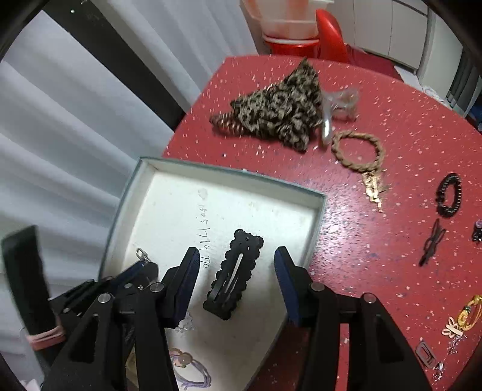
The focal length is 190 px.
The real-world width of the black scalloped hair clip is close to 0.03 meters.
